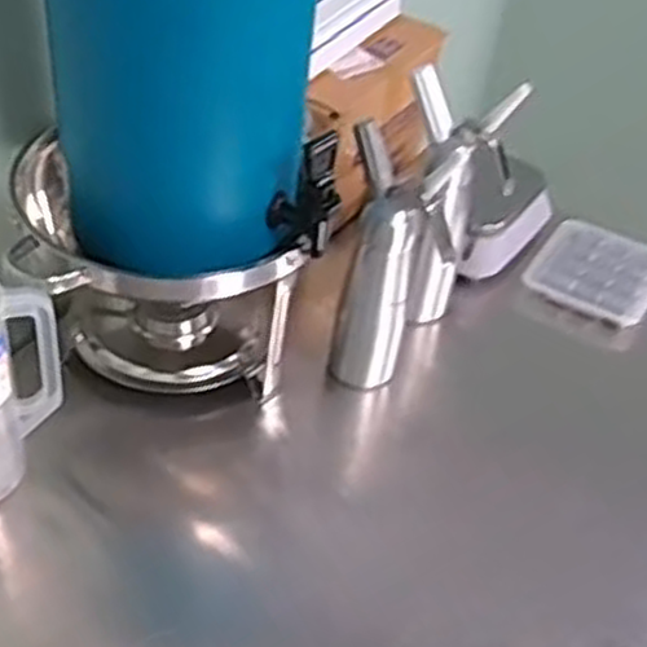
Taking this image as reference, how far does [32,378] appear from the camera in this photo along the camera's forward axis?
2.893ft

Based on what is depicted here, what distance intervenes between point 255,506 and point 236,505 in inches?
1.06

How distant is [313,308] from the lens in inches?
51.50

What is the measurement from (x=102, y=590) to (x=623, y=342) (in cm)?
78.4

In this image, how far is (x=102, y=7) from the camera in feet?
2.730

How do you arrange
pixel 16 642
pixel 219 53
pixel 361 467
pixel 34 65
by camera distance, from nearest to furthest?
pixel 219 53, pixel 34 65, pixel 16 642, pixel 361 467

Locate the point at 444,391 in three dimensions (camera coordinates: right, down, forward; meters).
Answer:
(0.163, 0.094, 1.307)

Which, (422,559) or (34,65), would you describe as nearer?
(34,65)

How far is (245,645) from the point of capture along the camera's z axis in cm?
135.6

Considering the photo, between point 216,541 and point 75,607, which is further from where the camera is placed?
point 216,541

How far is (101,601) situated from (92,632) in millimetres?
51

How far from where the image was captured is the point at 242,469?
1.226m

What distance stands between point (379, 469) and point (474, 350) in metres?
0.217

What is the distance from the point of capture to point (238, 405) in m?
1.109

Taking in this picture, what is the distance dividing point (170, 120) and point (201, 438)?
405mm

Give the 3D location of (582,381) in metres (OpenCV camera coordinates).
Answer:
(0.346, 0.080, 1.315)

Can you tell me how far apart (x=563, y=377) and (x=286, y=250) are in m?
0.516

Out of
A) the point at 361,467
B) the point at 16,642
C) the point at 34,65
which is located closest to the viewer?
the point at 34,65

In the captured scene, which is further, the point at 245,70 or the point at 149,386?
the point at 149,386

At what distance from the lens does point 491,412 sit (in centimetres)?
135.8

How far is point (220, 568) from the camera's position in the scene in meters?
1.376

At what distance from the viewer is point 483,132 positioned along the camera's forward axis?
3.595 ft

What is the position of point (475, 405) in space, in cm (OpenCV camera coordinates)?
(21.3, 11.8, 135.9)
